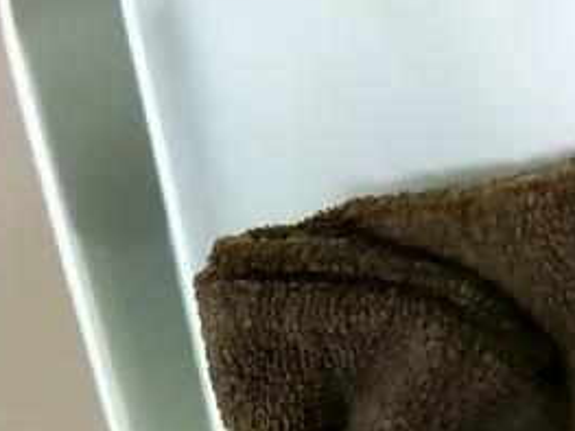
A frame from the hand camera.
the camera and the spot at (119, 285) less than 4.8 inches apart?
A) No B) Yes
A) No
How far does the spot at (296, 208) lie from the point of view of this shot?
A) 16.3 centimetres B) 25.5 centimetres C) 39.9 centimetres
A) 16.3 centimetres
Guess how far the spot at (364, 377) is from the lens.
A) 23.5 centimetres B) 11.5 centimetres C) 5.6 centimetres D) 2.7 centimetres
B) 11.5 centimetres
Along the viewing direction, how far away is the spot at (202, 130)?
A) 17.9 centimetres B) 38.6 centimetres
A) 17.9 centimetres
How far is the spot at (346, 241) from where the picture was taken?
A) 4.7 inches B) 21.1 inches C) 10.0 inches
A) 4.7 inches
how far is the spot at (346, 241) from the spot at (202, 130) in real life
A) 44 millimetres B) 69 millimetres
B) 69 millimetres
